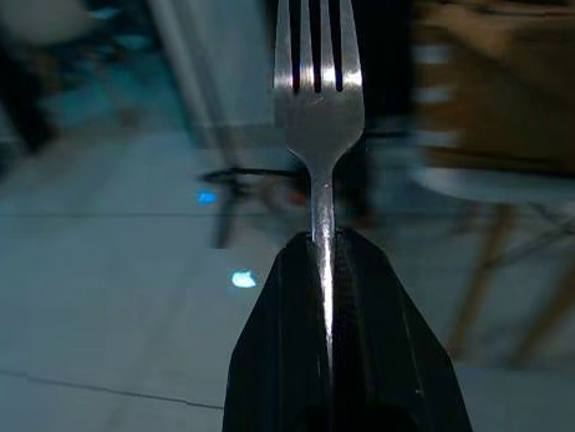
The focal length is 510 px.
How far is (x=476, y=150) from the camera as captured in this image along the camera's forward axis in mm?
803

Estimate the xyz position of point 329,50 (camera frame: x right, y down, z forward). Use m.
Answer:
(0.010, -0.041, 0.122)

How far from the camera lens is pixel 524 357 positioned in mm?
961

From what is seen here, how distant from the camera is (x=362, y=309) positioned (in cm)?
7.7

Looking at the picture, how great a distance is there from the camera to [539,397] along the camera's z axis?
37.00 inches

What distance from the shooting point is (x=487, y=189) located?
2.660 feet

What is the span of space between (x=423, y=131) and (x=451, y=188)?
4.05 inches

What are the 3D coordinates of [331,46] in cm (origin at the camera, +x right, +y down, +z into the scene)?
(1.1, -4.2, 12.2)

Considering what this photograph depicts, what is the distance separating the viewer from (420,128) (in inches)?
32.78

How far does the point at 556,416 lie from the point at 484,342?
6.60 inches

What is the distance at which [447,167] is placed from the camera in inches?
32.94

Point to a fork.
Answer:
(320,116)

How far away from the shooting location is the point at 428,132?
823mm
